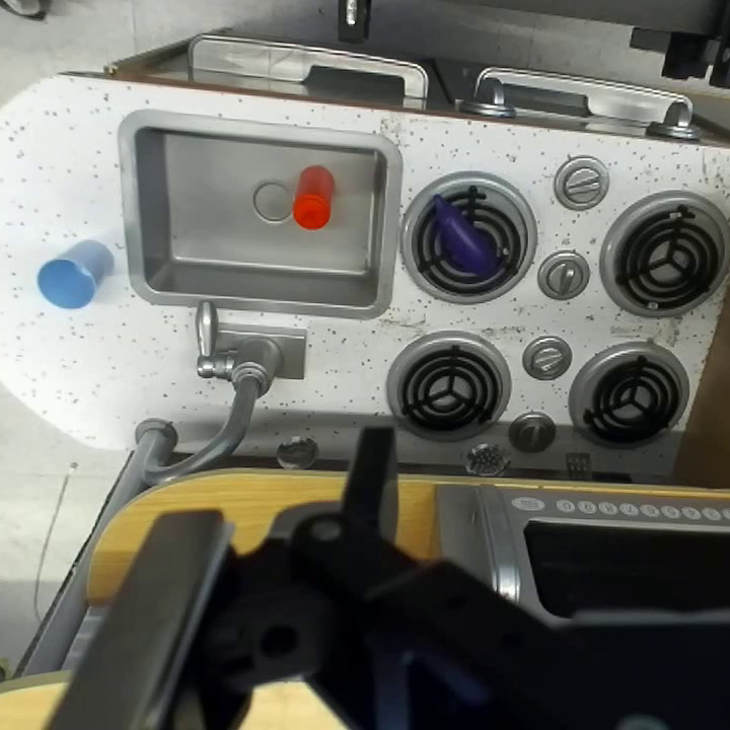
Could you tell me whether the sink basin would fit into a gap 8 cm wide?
No.
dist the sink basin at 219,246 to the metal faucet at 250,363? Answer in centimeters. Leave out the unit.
15.1
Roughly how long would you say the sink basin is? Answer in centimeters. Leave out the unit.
24.7
